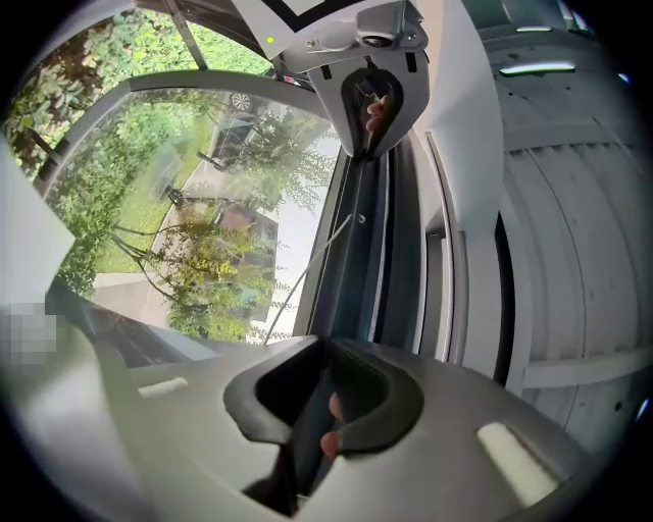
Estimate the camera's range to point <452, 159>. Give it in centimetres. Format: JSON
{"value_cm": 33.1}
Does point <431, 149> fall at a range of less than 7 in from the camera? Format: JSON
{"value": false}
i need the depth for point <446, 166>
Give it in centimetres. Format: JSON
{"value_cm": 36.0}
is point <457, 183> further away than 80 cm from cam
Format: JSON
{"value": false}
